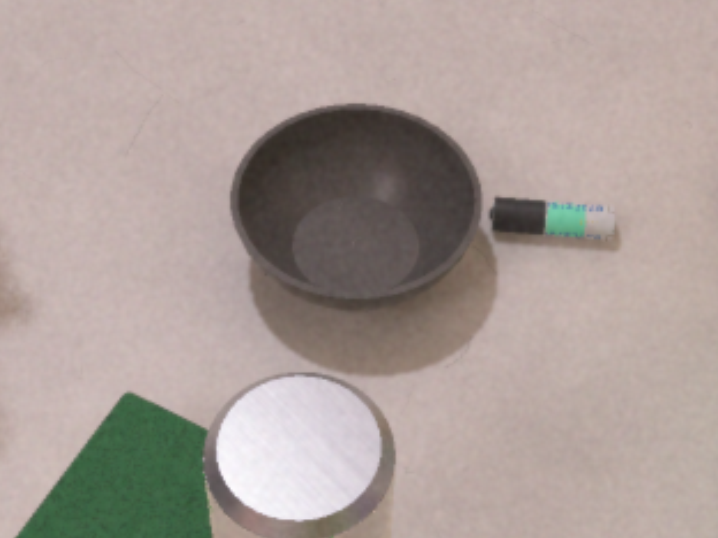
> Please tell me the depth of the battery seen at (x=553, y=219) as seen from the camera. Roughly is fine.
around 0.63 m
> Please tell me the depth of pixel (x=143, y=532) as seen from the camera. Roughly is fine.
around 0.52 m
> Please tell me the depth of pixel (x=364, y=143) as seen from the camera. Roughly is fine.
around 0.64 m
